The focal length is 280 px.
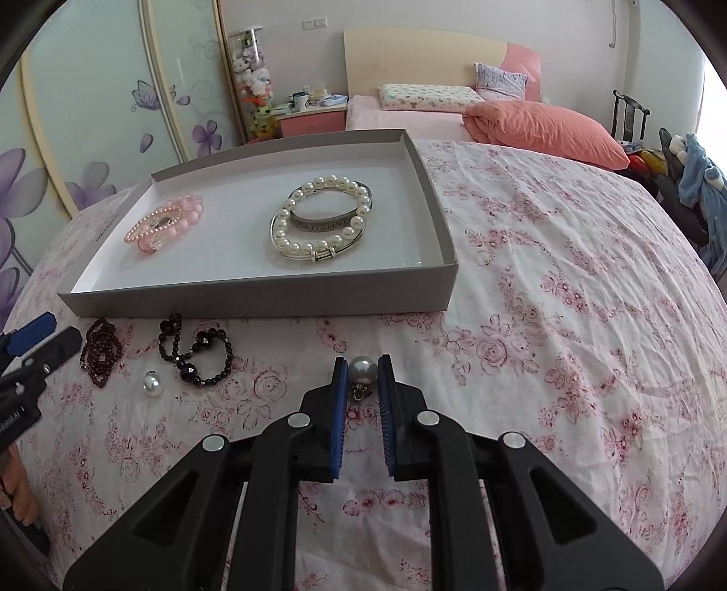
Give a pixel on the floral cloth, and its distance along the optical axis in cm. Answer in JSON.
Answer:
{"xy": [568, 318], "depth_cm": 13.7}

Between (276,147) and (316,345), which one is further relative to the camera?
(276,147)

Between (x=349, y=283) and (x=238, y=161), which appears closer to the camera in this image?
(x=349, y=283)

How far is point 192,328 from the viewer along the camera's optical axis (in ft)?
0.493

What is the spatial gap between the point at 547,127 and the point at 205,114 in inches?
73.91

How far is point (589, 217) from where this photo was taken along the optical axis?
0.203 meters

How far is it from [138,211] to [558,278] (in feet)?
1.411

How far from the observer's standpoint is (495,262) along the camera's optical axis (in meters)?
0.169

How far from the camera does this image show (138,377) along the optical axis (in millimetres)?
129

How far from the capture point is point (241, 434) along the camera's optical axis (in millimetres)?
111

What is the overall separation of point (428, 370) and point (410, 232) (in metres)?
0.101

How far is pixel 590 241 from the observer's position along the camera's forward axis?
7.15 inches

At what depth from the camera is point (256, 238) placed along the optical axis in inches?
7.82

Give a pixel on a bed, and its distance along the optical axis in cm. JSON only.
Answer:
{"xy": [409, 118], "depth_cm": 125.0}

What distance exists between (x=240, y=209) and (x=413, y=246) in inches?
6.23

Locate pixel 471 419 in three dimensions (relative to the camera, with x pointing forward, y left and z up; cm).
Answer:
(11.0, -4.8, -5.5)

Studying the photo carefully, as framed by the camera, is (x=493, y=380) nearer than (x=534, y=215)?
Yes

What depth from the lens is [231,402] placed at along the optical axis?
0.399ft

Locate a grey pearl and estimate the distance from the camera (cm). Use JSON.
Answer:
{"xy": [362, 369], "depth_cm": 11.9}

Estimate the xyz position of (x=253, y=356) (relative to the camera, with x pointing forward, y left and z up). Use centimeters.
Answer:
(13.7, 5.8, -3.2)

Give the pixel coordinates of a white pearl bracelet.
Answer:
(324, 217)
